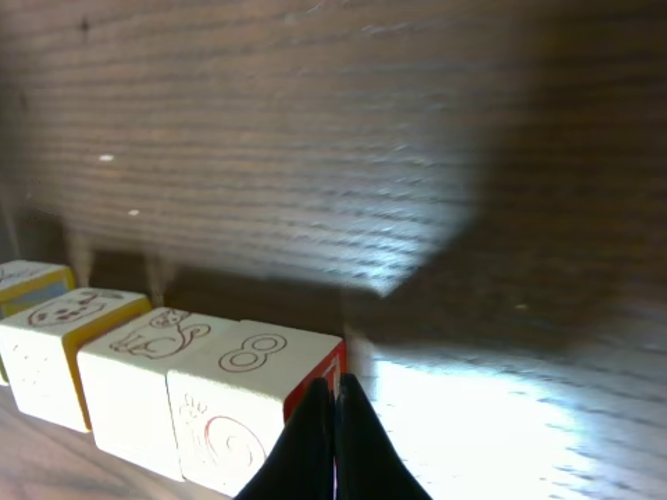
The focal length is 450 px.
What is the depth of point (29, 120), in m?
0.141
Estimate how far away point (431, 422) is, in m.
0.106
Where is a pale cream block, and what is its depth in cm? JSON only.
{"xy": [127, 360], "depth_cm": 10.4}
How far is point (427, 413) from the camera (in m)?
0.106
